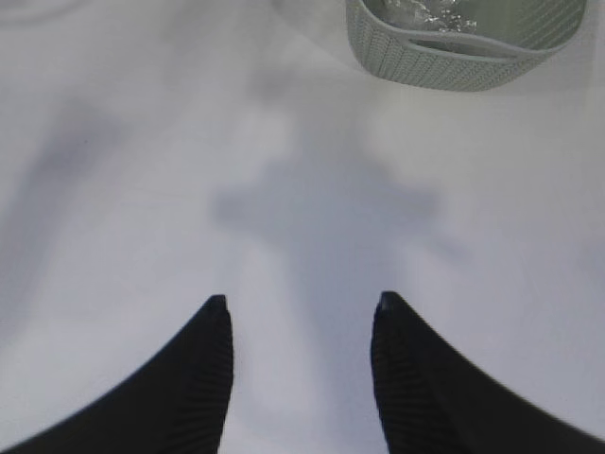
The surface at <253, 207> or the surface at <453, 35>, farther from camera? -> surface at <253, 207>
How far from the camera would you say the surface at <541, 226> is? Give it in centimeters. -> 35.5
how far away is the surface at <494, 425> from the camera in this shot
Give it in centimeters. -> 6.5
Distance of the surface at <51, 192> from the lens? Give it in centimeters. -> 35.4
